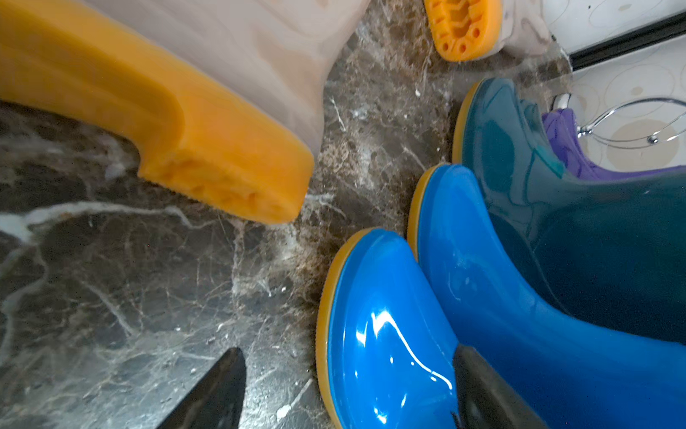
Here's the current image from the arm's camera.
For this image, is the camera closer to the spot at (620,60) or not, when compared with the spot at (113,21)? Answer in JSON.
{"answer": false}

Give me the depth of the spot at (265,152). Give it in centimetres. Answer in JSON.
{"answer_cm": 11.0}

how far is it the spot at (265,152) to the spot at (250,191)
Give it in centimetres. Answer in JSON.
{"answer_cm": 1.6}

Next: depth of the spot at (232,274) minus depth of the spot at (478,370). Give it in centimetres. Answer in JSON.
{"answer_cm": 8.2}

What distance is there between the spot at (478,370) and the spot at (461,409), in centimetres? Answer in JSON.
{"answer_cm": 1.9}

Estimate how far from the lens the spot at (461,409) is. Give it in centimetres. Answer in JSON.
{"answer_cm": 9.1}

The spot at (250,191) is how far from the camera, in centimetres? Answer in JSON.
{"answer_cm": 11.5}

